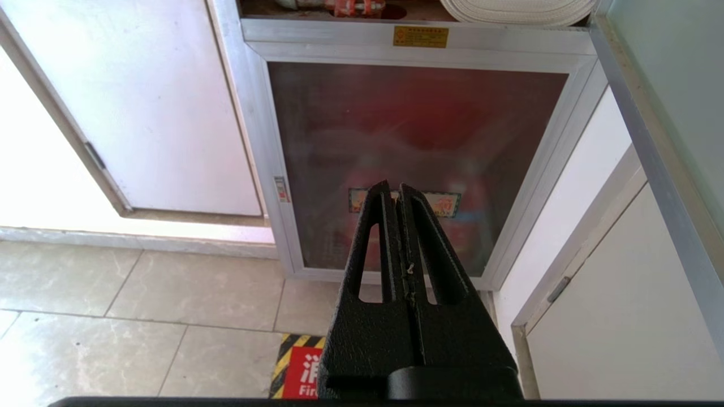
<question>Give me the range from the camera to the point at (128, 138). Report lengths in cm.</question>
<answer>About 112.1 centimetres from the camera.</answer>
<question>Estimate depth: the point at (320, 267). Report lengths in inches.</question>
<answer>The depth is 46.0 inches.</answer>
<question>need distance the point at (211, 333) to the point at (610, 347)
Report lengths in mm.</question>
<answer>About 1141 millimetres.</answer>
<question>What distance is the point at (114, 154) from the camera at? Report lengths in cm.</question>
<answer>117.0 centimetres from the camera.</answer>
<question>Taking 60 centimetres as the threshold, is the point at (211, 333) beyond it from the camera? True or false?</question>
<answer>true</answer>
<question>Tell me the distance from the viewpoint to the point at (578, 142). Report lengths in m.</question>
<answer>It's about 0.769 metres away.</answer>
